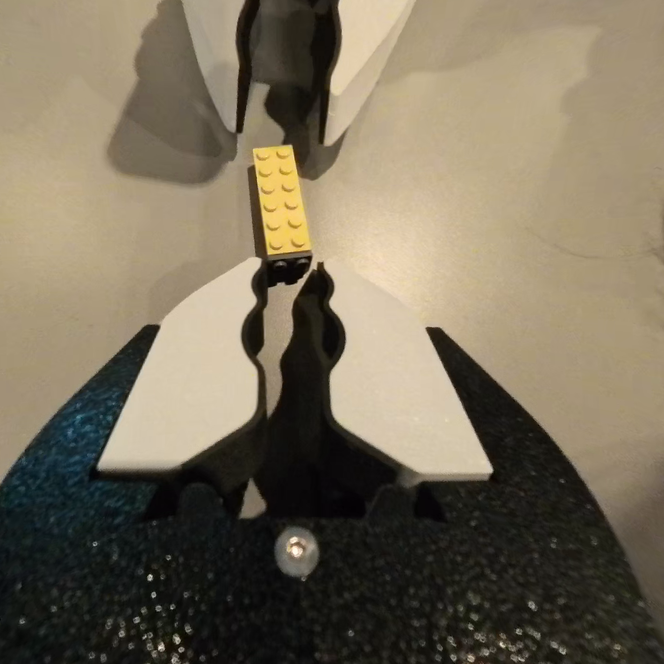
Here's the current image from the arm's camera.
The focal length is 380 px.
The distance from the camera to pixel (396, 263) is fifteen centimetres.
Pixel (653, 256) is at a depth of seventeen centimetres.
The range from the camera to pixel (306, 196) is fifteen centimetres.
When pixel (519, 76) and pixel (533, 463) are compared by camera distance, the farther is pixel (519, 76).
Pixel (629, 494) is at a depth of fifteen centimetres.
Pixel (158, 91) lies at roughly fifteen centimetres from the camera.
